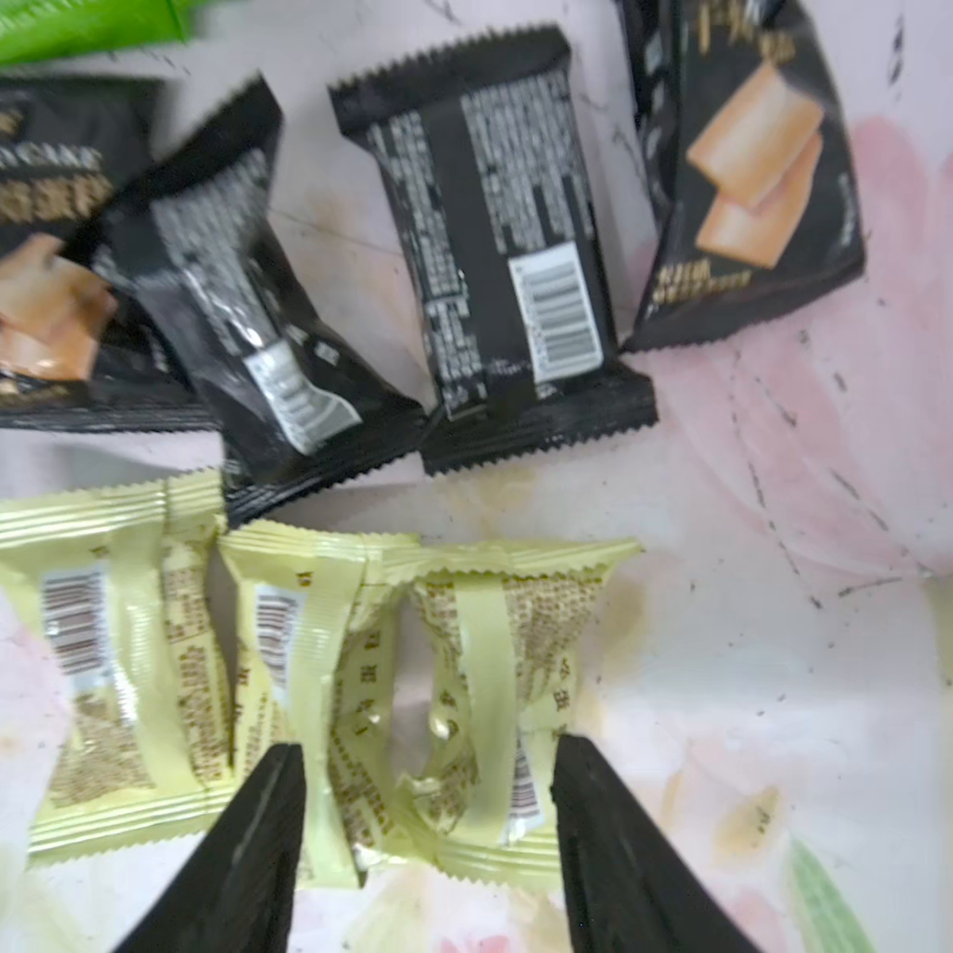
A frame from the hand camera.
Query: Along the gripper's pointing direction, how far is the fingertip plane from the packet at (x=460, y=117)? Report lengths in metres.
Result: Approximately 0.072 metres.
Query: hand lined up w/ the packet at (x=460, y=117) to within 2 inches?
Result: nope
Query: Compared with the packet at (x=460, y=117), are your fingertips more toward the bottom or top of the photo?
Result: Bottom.
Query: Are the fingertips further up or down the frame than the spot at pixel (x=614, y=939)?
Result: Up.
